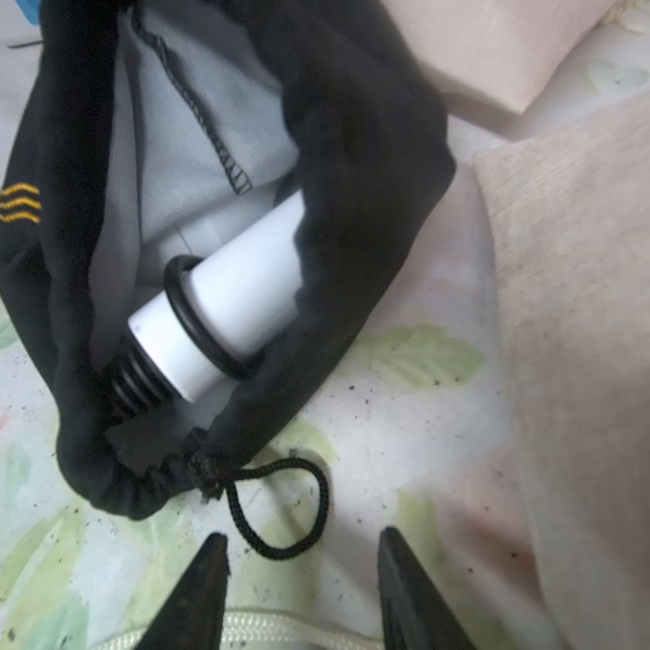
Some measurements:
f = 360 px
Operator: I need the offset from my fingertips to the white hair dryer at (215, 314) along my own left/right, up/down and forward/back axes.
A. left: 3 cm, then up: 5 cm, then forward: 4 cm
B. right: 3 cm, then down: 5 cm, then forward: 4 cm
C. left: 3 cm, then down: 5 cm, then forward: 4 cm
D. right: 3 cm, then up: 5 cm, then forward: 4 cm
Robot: A
